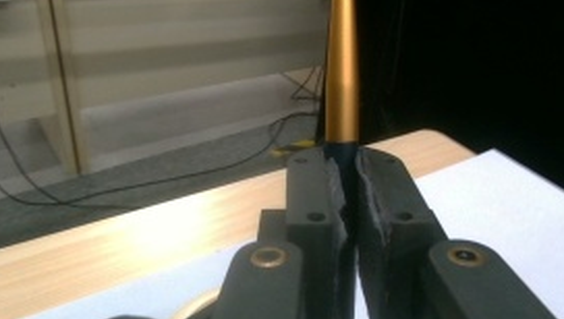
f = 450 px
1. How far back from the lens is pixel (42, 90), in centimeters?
127 cm, roughly.
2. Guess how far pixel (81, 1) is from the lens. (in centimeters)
Somewhere near 123 cm.
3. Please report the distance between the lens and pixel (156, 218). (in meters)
Around 0.43 m.
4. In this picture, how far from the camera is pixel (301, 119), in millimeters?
I'd say 2041 mm.
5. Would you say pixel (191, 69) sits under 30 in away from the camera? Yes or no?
No
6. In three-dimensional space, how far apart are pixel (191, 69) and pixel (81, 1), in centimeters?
It's about 41 cm.
